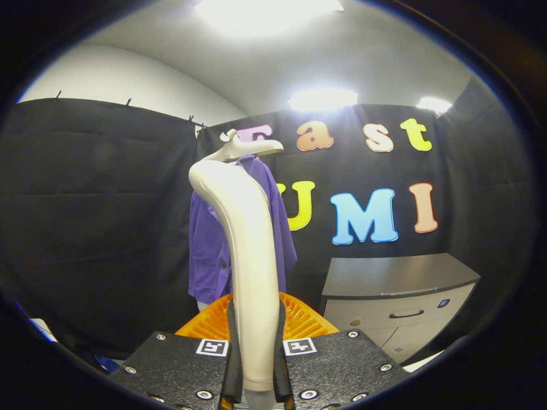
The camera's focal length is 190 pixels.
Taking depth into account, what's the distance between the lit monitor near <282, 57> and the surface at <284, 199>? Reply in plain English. I can't spot any lit monitor.
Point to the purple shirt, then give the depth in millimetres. <206, 250>, 602 millimeters
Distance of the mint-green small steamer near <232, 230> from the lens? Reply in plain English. I can't spot any mint-green small steamer.
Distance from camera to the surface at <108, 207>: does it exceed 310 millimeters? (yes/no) yes
